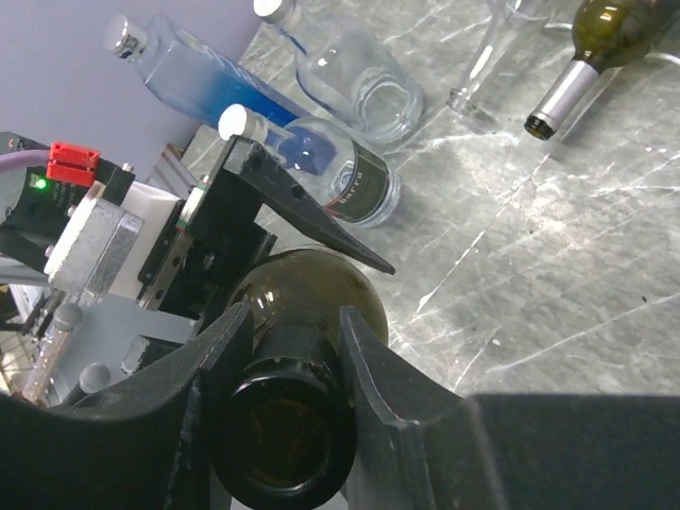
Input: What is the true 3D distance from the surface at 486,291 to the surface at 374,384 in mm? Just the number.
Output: 437
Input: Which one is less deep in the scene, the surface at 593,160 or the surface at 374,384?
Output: surface at 374,384
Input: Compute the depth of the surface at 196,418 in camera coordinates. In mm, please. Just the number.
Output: 85
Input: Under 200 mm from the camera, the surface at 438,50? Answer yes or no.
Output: no
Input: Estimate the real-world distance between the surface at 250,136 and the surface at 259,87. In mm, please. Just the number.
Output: 128
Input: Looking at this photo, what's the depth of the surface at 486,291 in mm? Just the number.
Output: 494
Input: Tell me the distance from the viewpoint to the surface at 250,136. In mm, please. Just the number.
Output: 392
